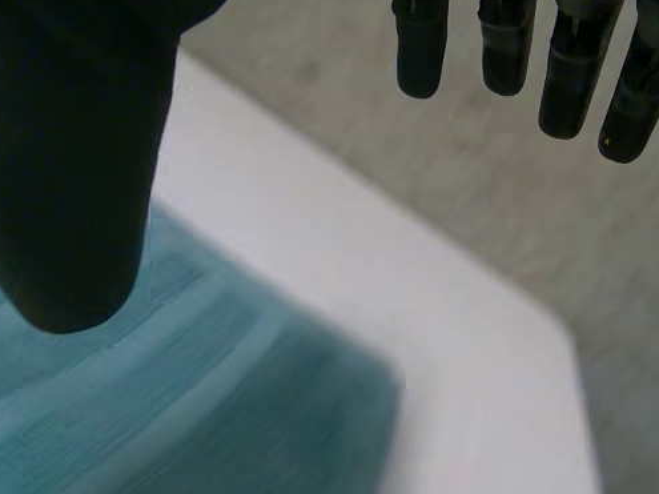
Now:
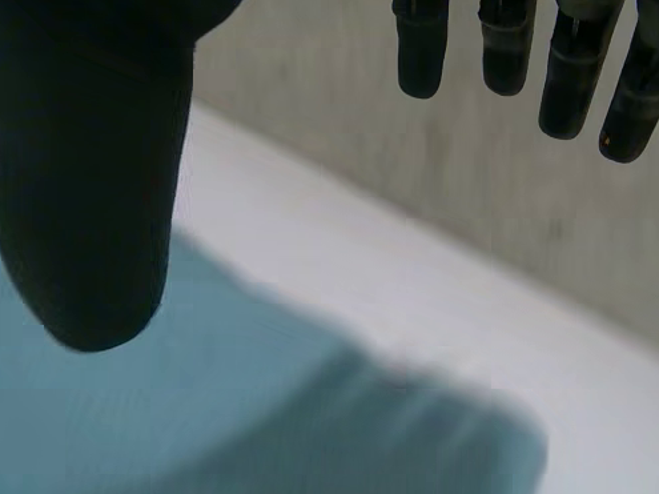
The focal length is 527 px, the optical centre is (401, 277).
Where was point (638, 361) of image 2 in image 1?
[363, 200]
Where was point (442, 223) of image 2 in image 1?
[201, 51]
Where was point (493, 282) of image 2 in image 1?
[237, 113]
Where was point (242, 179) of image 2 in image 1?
out of view
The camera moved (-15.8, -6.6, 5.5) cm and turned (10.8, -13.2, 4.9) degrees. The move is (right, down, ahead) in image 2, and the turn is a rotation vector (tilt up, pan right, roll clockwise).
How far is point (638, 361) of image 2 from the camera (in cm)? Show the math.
In image 1: (363, 200)
Lens distortion: small
Corrected for the turn = (363, 200) rotated by (-10.8, 13.2, -4.9) degrees = (483, 298)
Shift in x = 483 - 638 = -155 px
Pixels from centre = 483 - 401 = 82 px
Depth = (focal length * move right - pixels from centre * move ahead) / shift = (527 * (-15.8) - 82 * 5.5) / (-155) = (-8326.6 - 451) / (-155) = -8777.6 / (-155) = 56.6 cm
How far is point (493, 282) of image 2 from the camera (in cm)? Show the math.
In image 1: (237, 113)
Lens distortion: small
Corrected for the turn = (237, 113) rotated by (-10.8, 13.2, -4.9) degrees = (359, 230)
Shift in x = 359 - 493 = -134 px
Pixels from centre = 359 - 401 = -42 px
Depth = (focal length * move right - pixels from centre * move ahead) / shift = (527 * (-15.8) - (-42) * 5.5) / (-134) = (-8326.6 - (-231)) / (-134) = -8095.6 / (-134) = 60.4 cm
